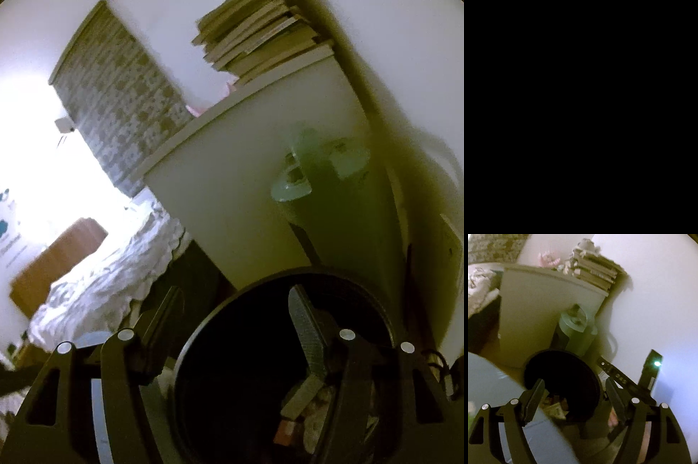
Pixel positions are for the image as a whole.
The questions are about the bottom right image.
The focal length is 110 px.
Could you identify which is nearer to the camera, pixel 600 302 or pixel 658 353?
pixel 658 353

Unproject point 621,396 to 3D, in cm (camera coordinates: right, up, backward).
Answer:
(3.3, -4.0, -8.3)

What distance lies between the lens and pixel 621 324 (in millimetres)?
522

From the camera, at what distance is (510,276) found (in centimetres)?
34.6

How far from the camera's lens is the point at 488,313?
66.0cm

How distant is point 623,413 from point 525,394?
8.2cm

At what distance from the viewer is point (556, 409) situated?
421mm

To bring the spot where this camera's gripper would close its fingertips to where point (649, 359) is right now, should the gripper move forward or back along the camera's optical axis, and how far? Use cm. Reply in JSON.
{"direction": "forward", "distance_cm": 5.7}

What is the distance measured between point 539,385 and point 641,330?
0.449m

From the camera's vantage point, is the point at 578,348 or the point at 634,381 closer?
the point at 634,381

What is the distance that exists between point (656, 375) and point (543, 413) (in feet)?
0.738

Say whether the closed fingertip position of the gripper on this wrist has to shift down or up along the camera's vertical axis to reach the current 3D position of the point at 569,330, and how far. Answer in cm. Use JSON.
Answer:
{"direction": "up", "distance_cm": 11.4}

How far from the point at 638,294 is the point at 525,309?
58.1 centimetres

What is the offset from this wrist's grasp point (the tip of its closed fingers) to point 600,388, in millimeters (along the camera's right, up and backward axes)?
(71, -99, -234)

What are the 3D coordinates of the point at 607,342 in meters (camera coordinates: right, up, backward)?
(0.133, 0.035, -0.592)

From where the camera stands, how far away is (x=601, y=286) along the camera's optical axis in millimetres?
539

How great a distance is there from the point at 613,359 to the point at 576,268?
1.815 ft

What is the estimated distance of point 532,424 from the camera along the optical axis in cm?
14.2

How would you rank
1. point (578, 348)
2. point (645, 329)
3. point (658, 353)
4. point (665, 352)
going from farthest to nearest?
point (578, 348), point (645, 329), point (665, 352), point (658, 353)

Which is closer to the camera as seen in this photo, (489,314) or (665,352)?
(665,352)

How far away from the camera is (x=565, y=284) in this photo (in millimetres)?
472

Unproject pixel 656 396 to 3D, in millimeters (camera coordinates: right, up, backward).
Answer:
(281, -175, -313)

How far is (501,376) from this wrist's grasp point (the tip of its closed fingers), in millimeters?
167

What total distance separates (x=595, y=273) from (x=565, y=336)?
0.374 meters

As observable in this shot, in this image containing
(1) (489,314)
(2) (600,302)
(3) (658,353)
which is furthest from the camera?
(1) (489,314)

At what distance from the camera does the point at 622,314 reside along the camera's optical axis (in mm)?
517

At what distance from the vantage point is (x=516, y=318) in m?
0.508
